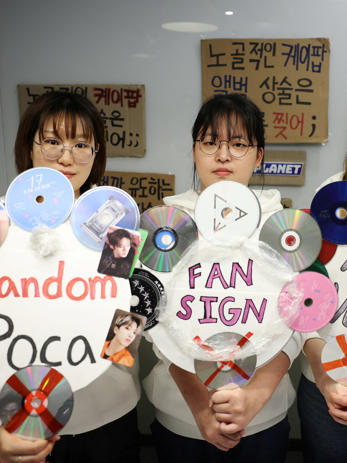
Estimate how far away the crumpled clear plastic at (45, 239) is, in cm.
64.4
